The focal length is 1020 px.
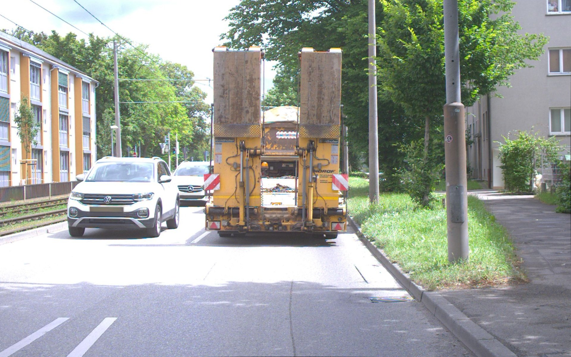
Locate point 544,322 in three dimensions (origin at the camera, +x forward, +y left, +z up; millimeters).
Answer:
(8953, -2290, -1284)

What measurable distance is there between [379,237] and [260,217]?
6.88 feet

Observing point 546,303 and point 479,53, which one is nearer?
point 546,303

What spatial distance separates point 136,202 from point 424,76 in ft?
22.6

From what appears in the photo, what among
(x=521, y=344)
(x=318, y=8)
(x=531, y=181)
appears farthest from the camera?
(x=318, y=8)

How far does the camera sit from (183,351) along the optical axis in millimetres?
8208

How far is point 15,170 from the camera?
184 ft

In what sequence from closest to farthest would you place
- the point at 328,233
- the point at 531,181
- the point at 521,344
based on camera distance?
the point at 521,344 → the point at 328,233 → the point at 531,181

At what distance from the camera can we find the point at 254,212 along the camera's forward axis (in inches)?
694

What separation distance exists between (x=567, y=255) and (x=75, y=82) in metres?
58.7

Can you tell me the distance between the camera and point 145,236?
20.2 meters

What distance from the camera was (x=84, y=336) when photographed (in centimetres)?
878

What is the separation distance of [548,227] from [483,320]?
11.9m

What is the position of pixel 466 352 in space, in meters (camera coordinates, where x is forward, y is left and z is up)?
(8.17, -1.47, -1.42)

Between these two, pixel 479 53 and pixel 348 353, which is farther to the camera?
pixel 479 53

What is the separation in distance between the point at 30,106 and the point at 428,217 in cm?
4485

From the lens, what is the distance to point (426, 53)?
21.7 m

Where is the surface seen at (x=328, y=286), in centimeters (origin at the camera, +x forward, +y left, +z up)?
(1253, -56, -136)

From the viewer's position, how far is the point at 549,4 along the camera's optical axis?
44038mm

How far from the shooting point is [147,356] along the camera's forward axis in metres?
7.99

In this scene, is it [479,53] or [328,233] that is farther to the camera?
[479,53]

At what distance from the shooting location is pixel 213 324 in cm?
954

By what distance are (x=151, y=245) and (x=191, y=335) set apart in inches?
360
